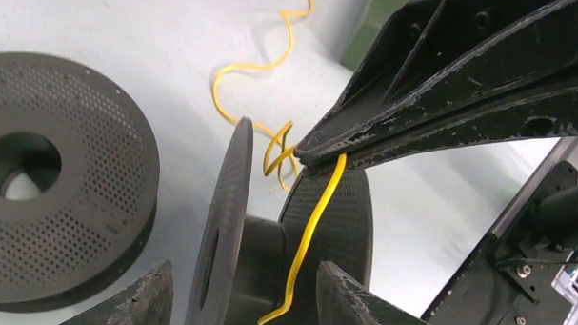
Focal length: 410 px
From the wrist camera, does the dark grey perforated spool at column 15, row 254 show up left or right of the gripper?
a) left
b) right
a
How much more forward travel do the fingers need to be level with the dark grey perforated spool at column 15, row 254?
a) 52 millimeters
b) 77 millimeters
b
